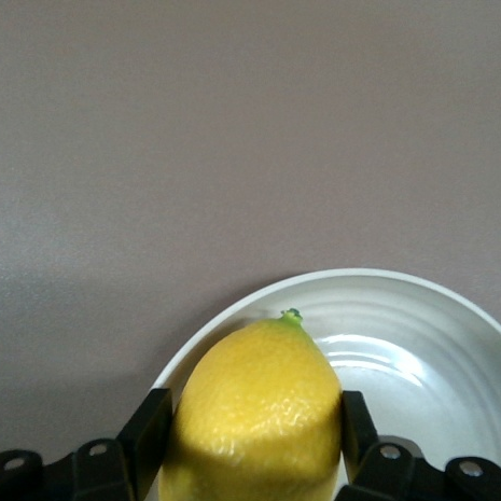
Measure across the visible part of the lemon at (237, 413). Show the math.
Real size ≈ 5.6 cm
Endpoints: (175, 413), (341, 413)
Size in the image = 341 − 175 = 166 px
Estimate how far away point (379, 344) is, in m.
0.190
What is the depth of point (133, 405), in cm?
18.3
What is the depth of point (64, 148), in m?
0.189
